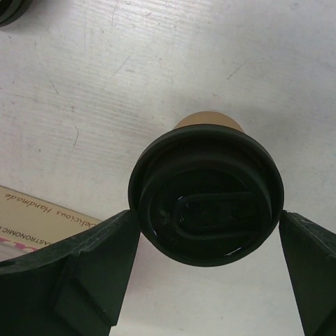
| end effector tip to the takeout coffee at 205,203 distance | 6 millimetres |
